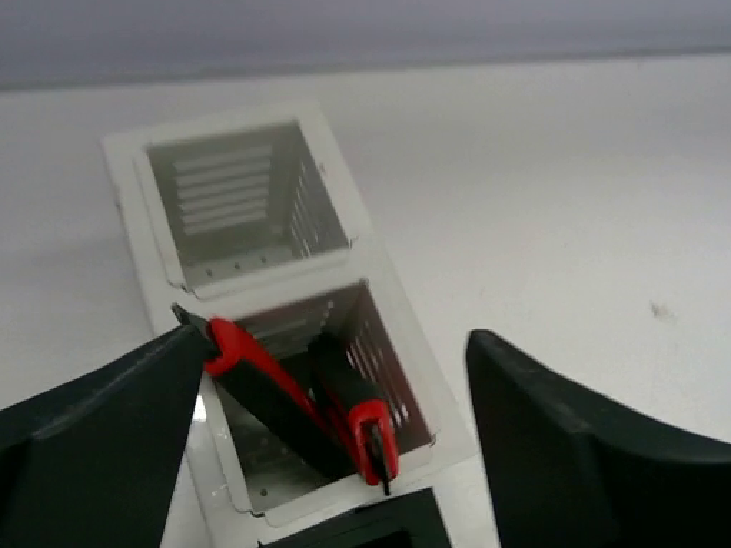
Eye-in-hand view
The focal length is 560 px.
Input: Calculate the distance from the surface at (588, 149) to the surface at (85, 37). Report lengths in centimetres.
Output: approx 41.9 cm
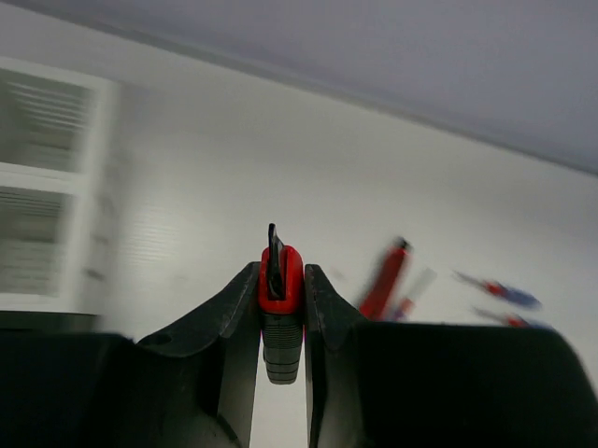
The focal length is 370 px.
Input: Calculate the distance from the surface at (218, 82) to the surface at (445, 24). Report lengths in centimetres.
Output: approx 29.1 cm
